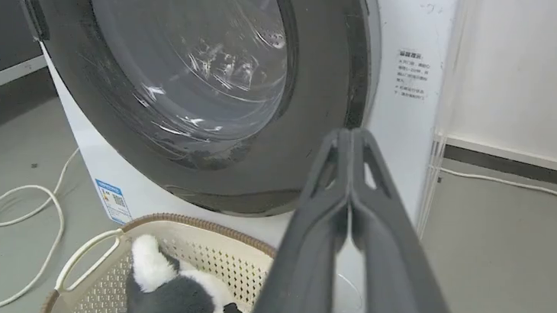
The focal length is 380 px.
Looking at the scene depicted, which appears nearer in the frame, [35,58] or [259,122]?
[259,122]

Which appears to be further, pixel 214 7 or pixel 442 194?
pixel 442 194

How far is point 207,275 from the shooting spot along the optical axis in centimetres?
60.8

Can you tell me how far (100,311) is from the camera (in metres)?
0.644

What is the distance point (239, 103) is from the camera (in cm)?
53.4

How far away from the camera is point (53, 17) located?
52.9cm

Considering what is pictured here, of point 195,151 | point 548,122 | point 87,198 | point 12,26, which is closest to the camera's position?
point 195,151

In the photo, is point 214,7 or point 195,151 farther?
point 195,151

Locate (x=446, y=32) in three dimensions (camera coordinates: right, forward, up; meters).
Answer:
(0.142, 0.292, 0.105)

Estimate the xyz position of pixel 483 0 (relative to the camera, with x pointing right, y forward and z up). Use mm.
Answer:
(425, 698, 327)

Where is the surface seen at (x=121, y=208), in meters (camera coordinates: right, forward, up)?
(-0.299, 0.787, -0.097)

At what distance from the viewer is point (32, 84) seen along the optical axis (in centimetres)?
149.3

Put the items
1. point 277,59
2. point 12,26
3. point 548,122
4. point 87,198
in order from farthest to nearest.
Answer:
point 12,26
point 87,198
point 548,122
point 277,59

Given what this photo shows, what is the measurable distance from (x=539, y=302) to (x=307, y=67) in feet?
2.064

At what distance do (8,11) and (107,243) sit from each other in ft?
2.577

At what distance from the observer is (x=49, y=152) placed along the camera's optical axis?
1.128 m

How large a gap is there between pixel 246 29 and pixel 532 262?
69.7cm

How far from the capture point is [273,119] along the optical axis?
410 millimetres

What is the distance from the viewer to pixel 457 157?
932 mm

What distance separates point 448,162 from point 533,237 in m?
0.278

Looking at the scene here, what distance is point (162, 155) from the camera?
544 millimetres

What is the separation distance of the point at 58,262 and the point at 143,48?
49.0 centimetres

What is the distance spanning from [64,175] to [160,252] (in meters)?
0.548
